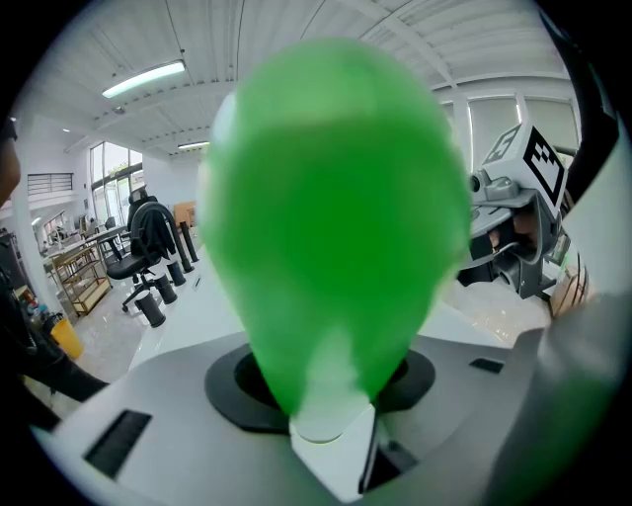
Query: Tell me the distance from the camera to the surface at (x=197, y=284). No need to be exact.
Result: Around 460 millimeters.
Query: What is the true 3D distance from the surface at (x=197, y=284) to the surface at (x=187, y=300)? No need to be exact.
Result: Around 125 millimeters.
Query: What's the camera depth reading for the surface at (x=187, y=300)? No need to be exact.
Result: Around 350 millimeters.
